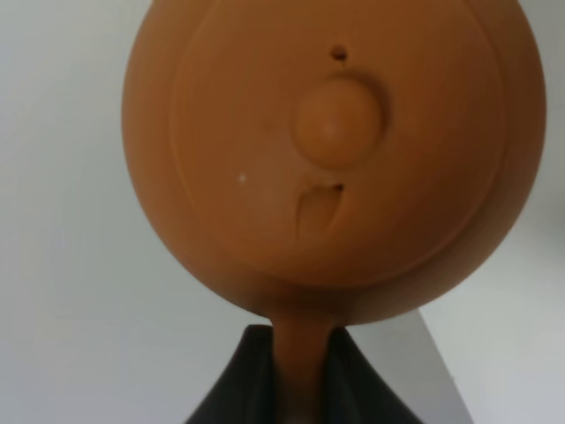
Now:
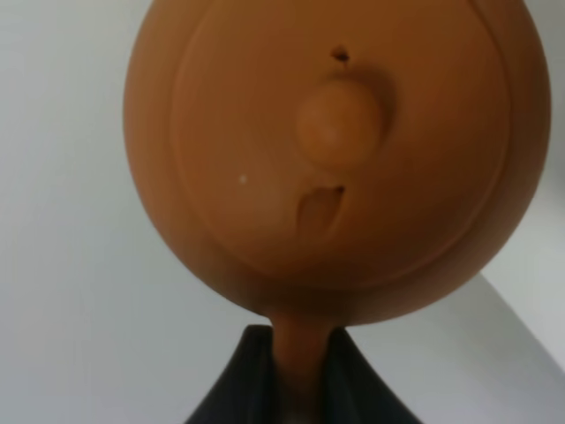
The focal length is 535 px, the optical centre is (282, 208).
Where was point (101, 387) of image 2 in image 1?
out of view
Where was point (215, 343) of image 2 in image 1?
[125, 266]
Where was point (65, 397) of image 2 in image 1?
out of view
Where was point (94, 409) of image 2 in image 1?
out of view
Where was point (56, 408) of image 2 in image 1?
out of view
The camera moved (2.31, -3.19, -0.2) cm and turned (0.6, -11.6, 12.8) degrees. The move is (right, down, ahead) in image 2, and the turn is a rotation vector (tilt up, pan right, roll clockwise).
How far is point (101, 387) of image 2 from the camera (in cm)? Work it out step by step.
Same point in image 1: out of view, so can't triangulate
Depth: about 32.9 cm
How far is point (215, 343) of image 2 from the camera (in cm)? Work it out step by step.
Same point in image 1: (125, 266)
Lens distortion: small
Corrected for the turn = (125, 266) rotated by (-0.6, 11.6, -12.8) degrees = (253, 290)
Disparity in y = 290 - 343 = -53 px
Pixels from centre = 290 - 208 = 82 px
Depth = (focal length * move down - pixels from centre * move ahead) / disparity = (535 * (-3.19) - 82 * (-0.2)) / (-53) = (-1706.65 - (-16.4)) / (-53) = -1690.25 / (-53) = 31.9 cm
